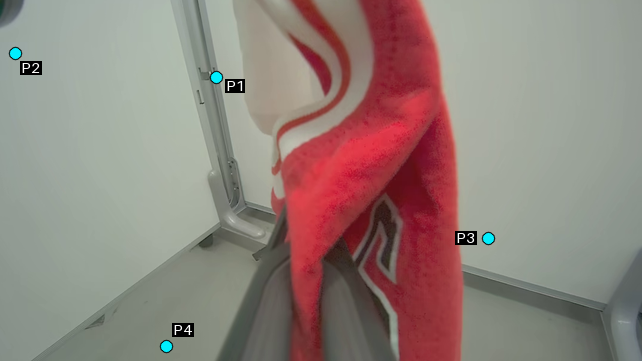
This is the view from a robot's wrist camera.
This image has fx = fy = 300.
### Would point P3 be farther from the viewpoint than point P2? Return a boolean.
true

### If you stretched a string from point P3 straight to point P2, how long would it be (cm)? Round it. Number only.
88

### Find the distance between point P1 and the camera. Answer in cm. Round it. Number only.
74

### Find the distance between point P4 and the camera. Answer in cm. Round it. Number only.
59

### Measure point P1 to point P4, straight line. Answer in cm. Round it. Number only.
64

